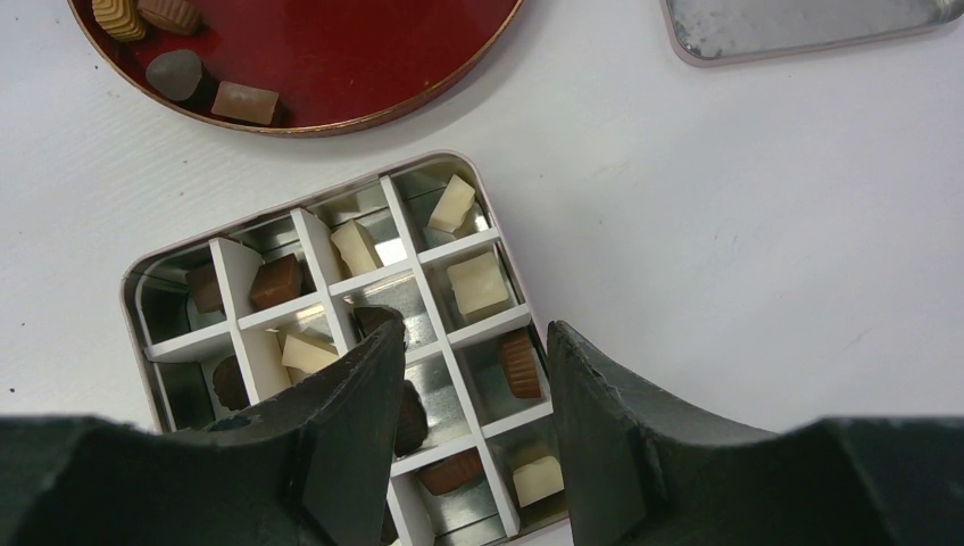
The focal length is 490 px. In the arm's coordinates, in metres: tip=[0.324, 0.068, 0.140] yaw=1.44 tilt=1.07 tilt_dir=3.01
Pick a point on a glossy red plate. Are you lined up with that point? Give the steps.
Glossy red plate: pixel (359, 59)
Going straight down, the gripper lands at: (473, 344)
Gap right in the picture ≈ -0.073 m
Gap up in the picture ≈ 0.178 m
Picture right, in the arm's axes = (cos(yaw), sin(yaw)) = (cos(1.44), sin(1.44)) = (0.130, 0.991)
Picture up, in the arm's axes = (-sin(yaw), cos(yaw)) = (-0.991, 0.130)
Move = gap right · picture right + gap up · picture up = -0.073 · (0.130, 0.991) + 0.178 · (-0.991, 0.130) = (-0.186, -0.049) m
Target = tip + move = (0.324, 0.068) + (-0.186, -0.049) = (0.138, 0.019) m
Length of the move = √((-0.186)² + (-0.049)²) = 0.192 m
Lined up (within 0.02 m)? 0.192 ≥ 0.02, so no
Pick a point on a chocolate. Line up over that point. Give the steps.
Chocolate: pixel (275, 287)
Going straight down, the gripper lands at: (473, 344)
Gap right in the picture ≈ -0.099 m
Gap up in the picture ≈ 0.027 m
Picture right, in the arm's axes = (cos(yaw), sin(yaw)) = (cos(1.44), sin(1.44)) = (0.130, 0.991)
Picture up, in the arm's axes = (-sin(yaw), cos(yaw)) = (-0.991, 0.130)
Move = gap right · picture right + gap up · picture up = -0.099 · (0.130, 0.991) + 0.027 · (-0.991, 0.130) = (-0.040, -0.095) m
Target = tip + move = (0.324, 0.068) + (-0.040, -0.095) = (0.284, -0.027) m
Length of the move = √((-0.040)² + (-0.095)²) = 0.103 m
Lined up before moving (within 0.02 m)? 0.103 ≥ 0.02, so no
